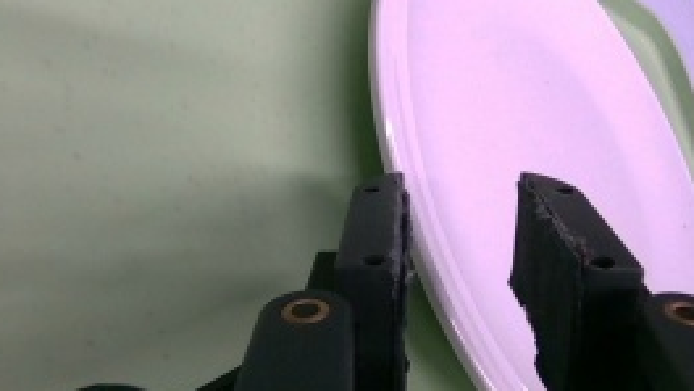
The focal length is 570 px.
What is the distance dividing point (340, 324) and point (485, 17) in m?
0.167

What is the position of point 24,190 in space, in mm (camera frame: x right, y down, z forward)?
(-52, -1, 99)

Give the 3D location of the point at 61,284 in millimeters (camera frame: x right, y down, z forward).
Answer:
(-46, 14, 98)

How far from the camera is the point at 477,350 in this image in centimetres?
10.2

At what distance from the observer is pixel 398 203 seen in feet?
0.304

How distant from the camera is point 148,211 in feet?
0.363

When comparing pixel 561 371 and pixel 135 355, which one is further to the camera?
pixel 135 355

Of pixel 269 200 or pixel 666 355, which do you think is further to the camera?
pixel 269 200

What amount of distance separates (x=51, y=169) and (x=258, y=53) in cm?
5.5

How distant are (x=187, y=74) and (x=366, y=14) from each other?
6.6 centimetres

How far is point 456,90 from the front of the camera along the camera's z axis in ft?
0.591

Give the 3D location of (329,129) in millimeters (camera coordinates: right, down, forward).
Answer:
(-4, -17, 146)

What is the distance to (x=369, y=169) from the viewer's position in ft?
0.496

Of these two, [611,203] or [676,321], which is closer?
[676,321]

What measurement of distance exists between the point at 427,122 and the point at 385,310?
3.86 inches

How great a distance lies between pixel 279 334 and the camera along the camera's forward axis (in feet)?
0.215

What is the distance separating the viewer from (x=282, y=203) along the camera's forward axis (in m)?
0.130

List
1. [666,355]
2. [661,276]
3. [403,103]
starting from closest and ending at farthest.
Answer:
[666,355], [403,103], [661,276]

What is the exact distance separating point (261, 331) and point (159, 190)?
0.056 meters

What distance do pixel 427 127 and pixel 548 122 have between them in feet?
0.251

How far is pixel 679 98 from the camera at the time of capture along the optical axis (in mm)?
343

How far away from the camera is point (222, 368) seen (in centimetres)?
11.1

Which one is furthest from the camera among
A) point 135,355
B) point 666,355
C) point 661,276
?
point 661,276
